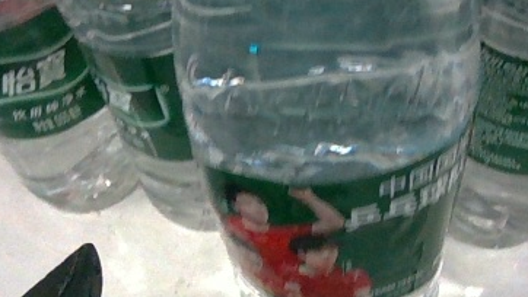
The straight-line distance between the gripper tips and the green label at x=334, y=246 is 0.6 inches.
